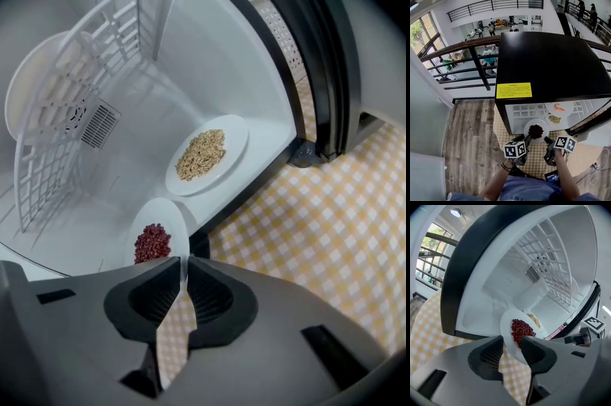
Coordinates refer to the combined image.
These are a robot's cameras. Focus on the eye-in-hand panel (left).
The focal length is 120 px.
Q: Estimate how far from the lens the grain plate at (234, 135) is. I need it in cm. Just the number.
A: 14.2
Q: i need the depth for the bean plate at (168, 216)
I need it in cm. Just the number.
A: 14.8
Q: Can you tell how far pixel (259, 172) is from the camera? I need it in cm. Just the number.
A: 12.1
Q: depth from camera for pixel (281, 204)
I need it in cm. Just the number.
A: 14.1
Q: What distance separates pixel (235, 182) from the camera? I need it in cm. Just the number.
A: 12.9
